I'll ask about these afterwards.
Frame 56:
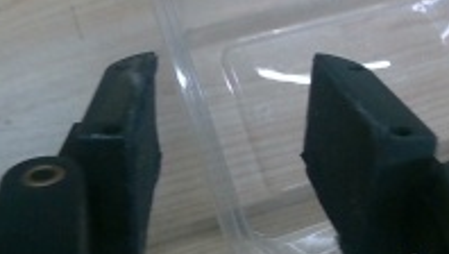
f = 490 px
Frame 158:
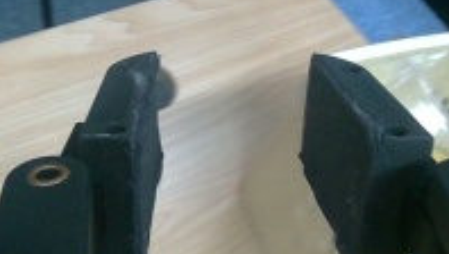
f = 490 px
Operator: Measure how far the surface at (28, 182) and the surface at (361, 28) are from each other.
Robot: I get 1.447 metres.
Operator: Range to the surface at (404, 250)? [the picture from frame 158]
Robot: Approximately 0.085 metres.
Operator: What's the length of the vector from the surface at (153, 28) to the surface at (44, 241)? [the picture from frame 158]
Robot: Close to 0.404 metres.
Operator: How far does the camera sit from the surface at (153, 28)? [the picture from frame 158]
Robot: Looks like 0.447 metres.
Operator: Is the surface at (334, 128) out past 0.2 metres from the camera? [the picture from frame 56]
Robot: No.
